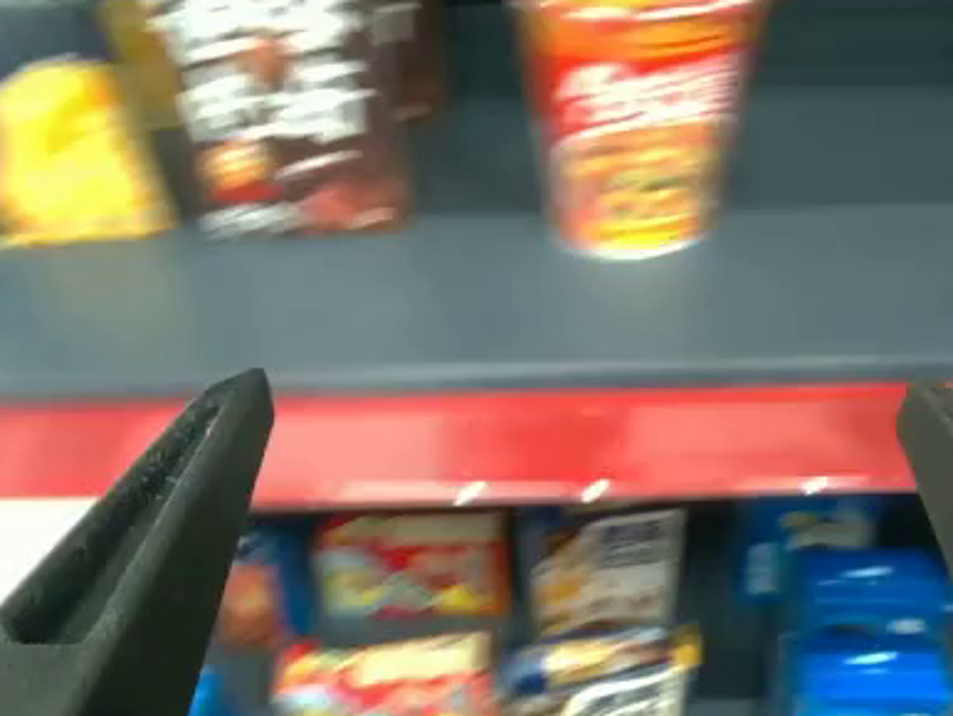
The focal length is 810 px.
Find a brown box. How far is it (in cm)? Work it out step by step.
Location: (282, 62)
Endpoints: (184, 117), (391, 100)
Size in the image = sqrt((391 - 184)^2 + (117 - 100)^2) = 208 px
True size ≈ 9.2 cm
Distance = focal length * true size / size in the image = 810 * 9.2 / 208 = 35.8 cm
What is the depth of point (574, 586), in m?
0.62
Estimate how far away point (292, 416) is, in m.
0.31
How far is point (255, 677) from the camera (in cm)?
68.3
